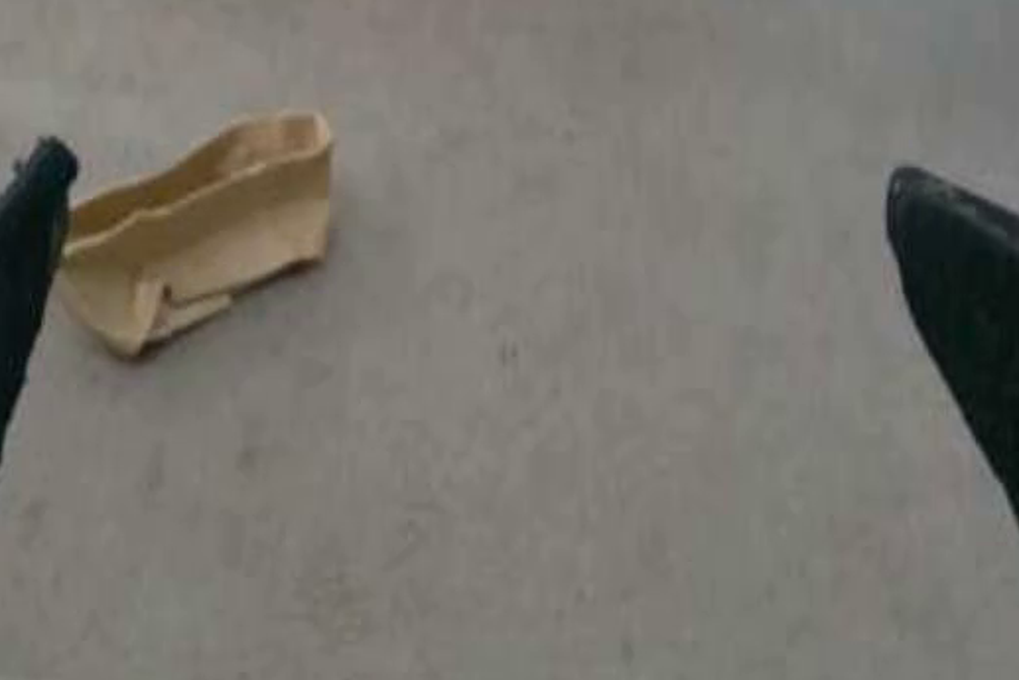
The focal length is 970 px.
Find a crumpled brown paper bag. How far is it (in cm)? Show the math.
Pixel: (207, 223)
Edges: (65, 301), (331, 164)
Size in the image = sqrt((331 - 65)^2 + (301 - 164)^2) = 299 px
Actual size: about 18.5 cm
Distance from the camera = focal length * actual size / size in the image = 970 * 18.5 / 299 = 60.0 cm
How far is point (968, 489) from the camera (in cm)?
57.4
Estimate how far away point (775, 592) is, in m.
0.523
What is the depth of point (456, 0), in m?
0.921
